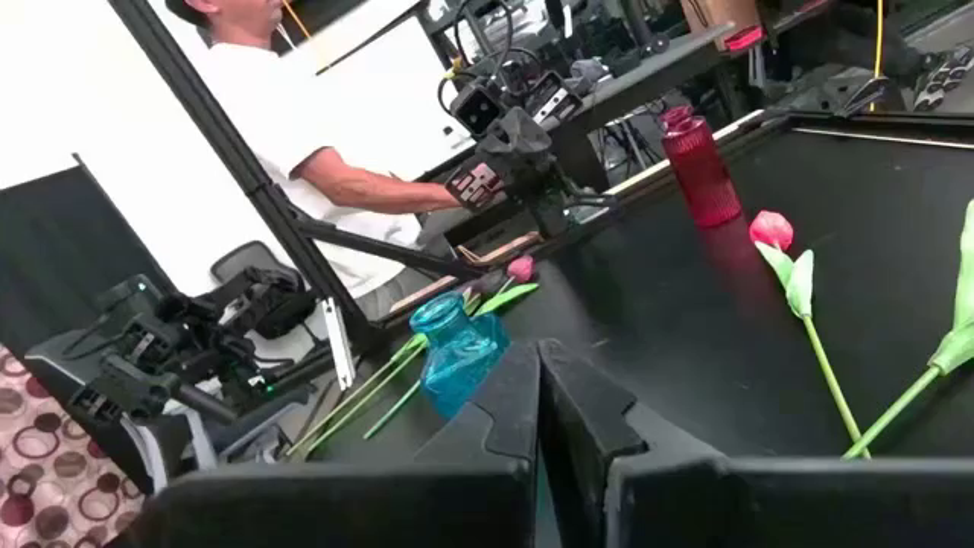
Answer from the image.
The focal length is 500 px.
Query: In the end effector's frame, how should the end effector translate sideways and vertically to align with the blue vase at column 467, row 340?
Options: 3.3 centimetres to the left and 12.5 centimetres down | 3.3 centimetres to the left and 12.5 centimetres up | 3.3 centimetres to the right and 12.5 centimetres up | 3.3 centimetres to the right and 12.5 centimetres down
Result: 3.3 centimetres to the left and 12.5 centimetres down
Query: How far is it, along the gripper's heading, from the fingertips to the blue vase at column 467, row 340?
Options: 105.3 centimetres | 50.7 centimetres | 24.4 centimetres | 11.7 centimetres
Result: 24.4 centimetres
